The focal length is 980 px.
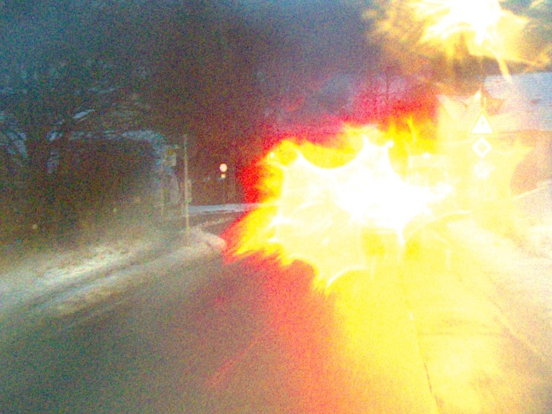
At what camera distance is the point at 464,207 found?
2650cm

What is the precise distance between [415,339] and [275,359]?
5.39ft

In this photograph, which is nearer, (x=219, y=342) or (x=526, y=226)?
(x=219, y=342)

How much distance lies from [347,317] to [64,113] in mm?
20513

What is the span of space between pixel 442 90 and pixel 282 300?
1450 centimetres

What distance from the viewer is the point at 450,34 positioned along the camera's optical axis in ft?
86.1

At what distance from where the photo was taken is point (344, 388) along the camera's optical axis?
290 inches

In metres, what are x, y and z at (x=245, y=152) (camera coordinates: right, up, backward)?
(-2.21, 3.76, -72.23)

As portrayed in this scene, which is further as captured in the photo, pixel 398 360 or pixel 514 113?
pixel 514 113

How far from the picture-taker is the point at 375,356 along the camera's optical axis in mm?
8748

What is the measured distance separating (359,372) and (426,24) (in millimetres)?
19553

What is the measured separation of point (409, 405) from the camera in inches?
277

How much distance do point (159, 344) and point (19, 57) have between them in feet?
72.0

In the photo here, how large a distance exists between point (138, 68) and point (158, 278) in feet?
44.3

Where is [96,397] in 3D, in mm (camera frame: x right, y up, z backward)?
(-1324, -1360, -7599)

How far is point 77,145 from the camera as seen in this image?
1090 inches

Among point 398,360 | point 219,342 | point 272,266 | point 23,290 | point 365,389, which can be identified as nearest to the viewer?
point 365,389

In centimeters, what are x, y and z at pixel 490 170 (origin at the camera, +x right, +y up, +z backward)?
(586, 94, -2641)

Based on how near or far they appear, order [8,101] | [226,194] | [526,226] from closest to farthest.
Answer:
1. [526,226]
2. [8,101]
3. [226,194]

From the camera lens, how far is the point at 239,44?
203 ft

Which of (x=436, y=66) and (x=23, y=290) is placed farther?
(x=436, y=66)

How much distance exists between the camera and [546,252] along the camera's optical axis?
18.7 meters

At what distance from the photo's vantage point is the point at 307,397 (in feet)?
23.5
